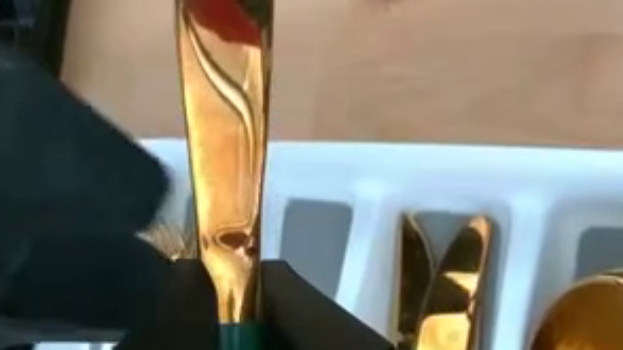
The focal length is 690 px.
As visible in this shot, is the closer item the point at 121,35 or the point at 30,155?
the point at 30,155

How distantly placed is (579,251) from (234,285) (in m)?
0.181

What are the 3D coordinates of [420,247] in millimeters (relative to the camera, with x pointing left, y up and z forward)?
(-40, -27, 272)

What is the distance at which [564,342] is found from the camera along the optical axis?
219mm

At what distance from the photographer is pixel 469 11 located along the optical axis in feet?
0.928

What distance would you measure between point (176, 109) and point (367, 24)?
0.112m

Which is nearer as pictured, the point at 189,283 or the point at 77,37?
the point at 189,283

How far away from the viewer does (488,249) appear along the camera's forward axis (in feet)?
0.846

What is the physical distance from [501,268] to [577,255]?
0.078 ft

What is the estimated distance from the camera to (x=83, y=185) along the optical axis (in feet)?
0.325

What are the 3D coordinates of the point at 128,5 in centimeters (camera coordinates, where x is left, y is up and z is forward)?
(10.7, 9.9, 39.0)

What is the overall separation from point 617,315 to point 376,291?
0.086 metres

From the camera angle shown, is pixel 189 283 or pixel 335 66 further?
pixel 335 66

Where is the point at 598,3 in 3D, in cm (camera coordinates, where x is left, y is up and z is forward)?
(-9.7, 6.0, 25.9)

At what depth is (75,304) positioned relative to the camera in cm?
14.4

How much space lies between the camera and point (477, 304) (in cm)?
25.6

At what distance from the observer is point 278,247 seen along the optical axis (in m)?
0.309

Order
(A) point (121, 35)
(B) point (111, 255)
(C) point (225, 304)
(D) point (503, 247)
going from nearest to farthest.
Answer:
(C) point (225, 304) → (B) point (111, 255) → (D) point (503, 247) → (A) point (121, 35)

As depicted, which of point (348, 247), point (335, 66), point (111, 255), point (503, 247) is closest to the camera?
point (111, 255)

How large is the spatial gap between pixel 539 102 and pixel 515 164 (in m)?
0.054

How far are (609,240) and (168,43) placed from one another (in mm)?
233

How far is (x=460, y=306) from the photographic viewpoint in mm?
259

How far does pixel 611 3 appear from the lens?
0.845 feet
